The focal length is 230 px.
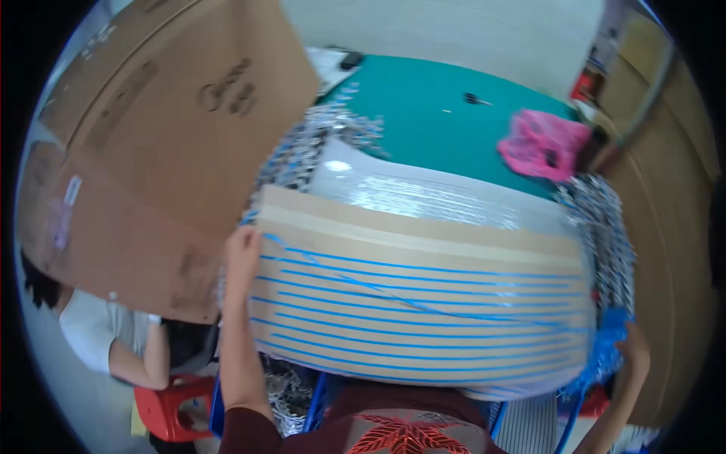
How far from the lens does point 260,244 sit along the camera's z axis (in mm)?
418

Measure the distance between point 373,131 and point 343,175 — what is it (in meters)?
0.187

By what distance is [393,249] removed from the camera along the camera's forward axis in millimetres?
509

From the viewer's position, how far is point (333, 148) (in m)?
0.561

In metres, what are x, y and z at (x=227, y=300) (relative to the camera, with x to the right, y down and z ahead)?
(-0.223, 0.108, 0.308)

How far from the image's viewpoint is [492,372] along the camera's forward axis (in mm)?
353

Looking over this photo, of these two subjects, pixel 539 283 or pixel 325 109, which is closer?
pixel 539 283

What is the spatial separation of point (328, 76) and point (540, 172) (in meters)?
0.843

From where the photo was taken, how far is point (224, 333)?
296mm

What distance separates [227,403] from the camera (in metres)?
0.255

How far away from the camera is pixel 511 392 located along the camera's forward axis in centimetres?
35.7

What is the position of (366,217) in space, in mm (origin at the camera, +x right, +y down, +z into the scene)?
(-4, -31, 524)

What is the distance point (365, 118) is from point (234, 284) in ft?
1.919

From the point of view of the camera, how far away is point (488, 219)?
20.23 inches

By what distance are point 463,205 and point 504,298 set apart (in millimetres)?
248

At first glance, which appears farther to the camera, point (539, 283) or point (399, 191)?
point (399, 191)

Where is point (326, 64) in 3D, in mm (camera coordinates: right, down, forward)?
(-186, -742, 830)

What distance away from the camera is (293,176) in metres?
0.516

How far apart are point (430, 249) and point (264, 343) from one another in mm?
413

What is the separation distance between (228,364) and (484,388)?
1.624 ft
